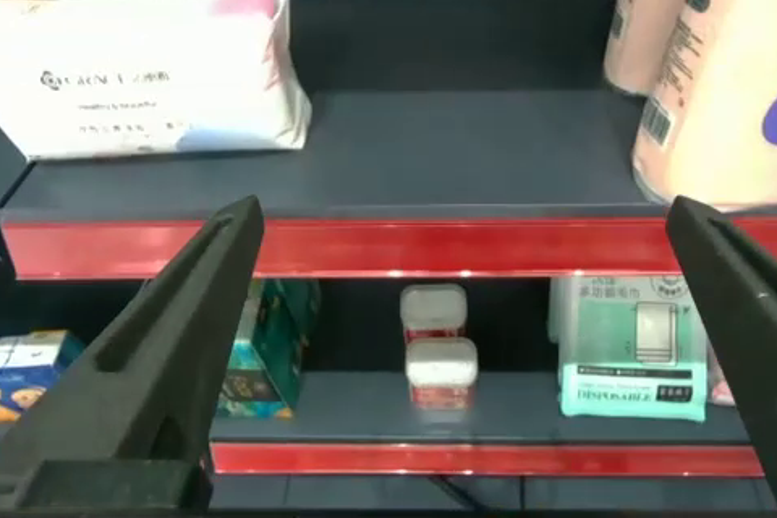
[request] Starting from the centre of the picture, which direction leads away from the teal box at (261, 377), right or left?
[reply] right
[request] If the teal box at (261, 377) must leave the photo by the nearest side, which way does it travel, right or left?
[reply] left
